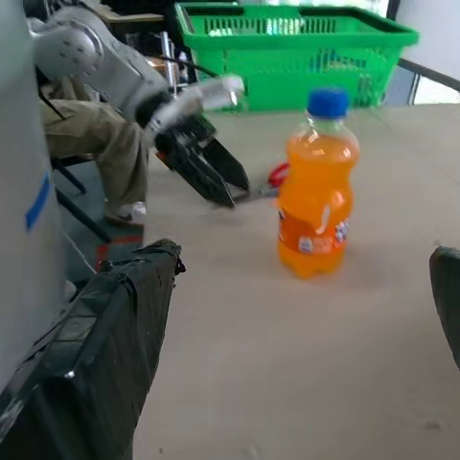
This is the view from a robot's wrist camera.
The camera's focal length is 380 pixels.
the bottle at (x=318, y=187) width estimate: 52 mm
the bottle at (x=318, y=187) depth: 293 mm
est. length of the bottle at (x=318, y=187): 154 mm
